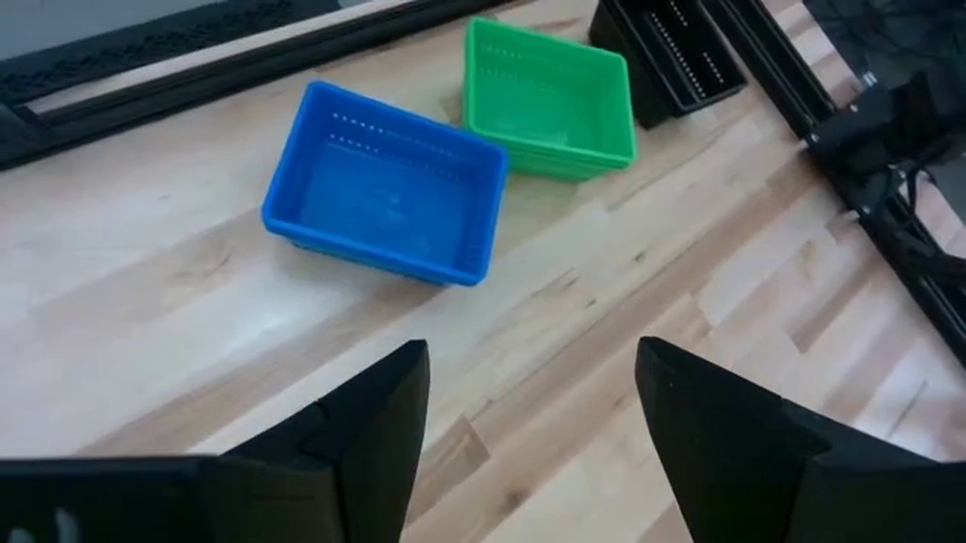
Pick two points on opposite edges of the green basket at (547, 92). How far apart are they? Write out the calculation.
Physical size ≈ 12.3 cm
Edge pixels: (540, 173), (558, 39)
Size in pixels = √((558 − 540)² + (173 − 39)²) = 135 px
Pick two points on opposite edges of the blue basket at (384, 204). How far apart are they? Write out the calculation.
Physical size ≈ 15.4 cm
Edge pixels: (281, 153), (496, 228)
Size in pixels = √((496 − 281)² + (228 − 153)²) = 228 px
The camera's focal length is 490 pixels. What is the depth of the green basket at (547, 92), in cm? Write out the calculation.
Distance from the camera = focal length × physical size / size in pixels = 490 × 12.3 / 135 = 44.6 cm
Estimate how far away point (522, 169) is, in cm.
46.2
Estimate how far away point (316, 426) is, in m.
0.067
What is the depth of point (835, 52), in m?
0.722
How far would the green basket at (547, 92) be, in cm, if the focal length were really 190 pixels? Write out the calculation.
Distance from the camera = focal length × physical size / size in pixels = 190 × 12.3 / 135 = 17.3 cm
